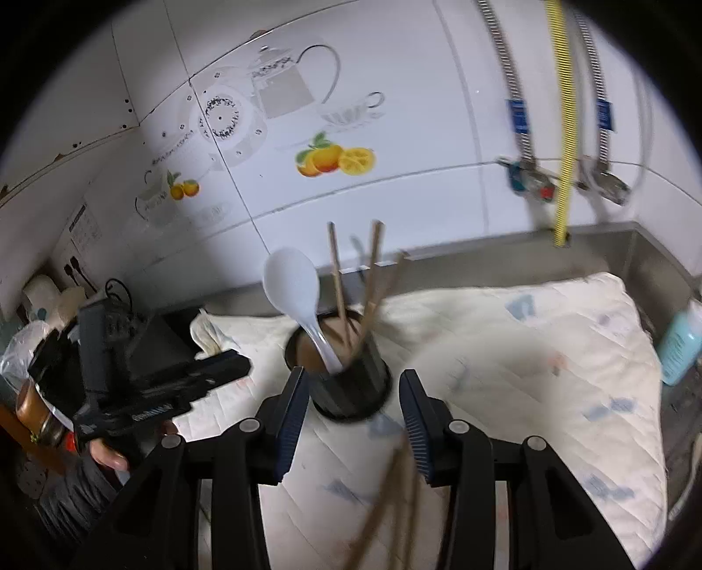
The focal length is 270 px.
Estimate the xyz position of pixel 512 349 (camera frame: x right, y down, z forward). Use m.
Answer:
(0.219, 0.065, 0.319)

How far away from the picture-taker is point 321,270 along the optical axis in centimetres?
41.1

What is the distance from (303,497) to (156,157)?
536 mm

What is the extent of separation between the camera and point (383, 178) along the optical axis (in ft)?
1.04

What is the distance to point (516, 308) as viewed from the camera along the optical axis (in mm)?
340

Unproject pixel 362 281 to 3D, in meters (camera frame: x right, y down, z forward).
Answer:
(0.014, -0.031, 0.394)

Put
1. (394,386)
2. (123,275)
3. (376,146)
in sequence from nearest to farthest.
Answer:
(376,146)
(394,386)
(123,275)

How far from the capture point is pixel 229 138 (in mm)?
289

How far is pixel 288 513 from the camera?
0.796 ft

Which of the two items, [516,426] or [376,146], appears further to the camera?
[376,146]

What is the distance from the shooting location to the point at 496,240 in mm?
336

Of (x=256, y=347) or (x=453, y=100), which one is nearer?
(x=453, y=100)

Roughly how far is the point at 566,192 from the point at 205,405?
2.213 ft

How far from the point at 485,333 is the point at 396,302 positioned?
142 mm

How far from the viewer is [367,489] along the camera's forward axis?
0.25 metres

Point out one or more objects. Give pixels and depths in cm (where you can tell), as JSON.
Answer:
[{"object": "orange fruit decal", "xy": [336, 160], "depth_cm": 30.6}, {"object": "yellow hose", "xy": [568, 131]}, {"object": "teal bottle", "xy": [680, 347]}]

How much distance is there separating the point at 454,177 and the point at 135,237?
584mm

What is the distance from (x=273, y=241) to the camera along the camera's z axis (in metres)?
0.40
